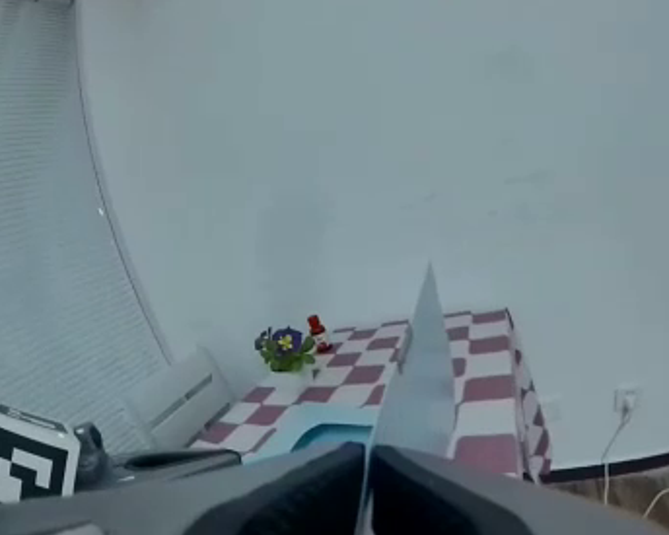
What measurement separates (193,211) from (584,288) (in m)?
1.278

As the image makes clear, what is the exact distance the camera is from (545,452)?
0.639 metres

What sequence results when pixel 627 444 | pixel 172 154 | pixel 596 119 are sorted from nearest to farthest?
pixel 596 119
pixel 627 444
pixel 172 154

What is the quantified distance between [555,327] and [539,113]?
52.2 centimetres

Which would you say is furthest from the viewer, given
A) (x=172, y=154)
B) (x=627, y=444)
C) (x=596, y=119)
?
(x=172, y=154)

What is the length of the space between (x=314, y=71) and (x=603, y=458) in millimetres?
1485

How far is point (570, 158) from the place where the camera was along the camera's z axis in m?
0.524

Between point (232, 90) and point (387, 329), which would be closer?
point (387, 329)

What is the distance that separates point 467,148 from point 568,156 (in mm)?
232

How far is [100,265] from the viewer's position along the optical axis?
0.825 metres

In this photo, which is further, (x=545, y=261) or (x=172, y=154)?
(x=172, y=154)

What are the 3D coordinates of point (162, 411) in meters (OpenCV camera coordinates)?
(-0.547, 0.427, 0.794)

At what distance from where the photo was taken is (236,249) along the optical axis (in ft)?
3.408

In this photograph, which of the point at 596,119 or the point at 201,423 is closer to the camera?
the point at 596,119

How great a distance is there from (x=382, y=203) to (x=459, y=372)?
18.49 inches

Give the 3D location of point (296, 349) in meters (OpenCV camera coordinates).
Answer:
(-0.078, 0.163, 0.577)

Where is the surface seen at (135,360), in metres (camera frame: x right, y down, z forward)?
(-0.646, 0.278, 0.835)

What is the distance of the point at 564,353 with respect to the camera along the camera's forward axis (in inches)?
24.29

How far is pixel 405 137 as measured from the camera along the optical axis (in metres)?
0.689

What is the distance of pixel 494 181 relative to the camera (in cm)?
61.8

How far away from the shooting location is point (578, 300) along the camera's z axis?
0.577m

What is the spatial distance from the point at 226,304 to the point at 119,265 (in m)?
0.414

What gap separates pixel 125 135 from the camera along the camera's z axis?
3.177 feet
